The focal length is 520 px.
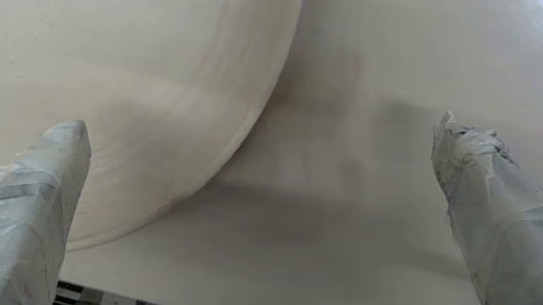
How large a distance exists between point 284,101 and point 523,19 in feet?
0.240

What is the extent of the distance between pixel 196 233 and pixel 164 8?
3.29 inches

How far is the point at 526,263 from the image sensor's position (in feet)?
0.299

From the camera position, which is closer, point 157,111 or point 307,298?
point 157,111

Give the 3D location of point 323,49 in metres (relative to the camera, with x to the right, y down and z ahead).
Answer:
(0.016, -0.032, 0.164)

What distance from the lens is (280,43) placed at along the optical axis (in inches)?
6.18

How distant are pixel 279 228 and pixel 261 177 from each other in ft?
0.072

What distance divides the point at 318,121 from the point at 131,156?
0.218 feet

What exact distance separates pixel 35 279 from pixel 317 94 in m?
0.107

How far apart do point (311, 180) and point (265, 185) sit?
0.053ft

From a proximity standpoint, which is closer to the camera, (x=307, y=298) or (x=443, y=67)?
(x=443, y=67)

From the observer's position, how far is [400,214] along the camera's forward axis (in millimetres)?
188

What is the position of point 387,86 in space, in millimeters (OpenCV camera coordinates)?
(36, -21, 168)

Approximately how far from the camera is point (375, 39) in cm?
16.2

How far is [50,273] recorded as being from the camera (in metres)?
0.099

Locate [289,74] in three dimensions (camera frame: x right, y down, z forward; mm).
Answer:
(5, -25, 168)

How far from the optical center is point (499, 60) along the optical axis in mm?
163

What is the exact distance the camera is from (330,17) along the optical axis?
0.160 m

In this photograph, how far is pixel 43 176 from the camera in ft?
0.344

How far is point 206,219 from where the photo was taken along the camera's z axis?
19.3cm

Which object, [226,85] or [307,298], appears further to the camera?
[307,298]
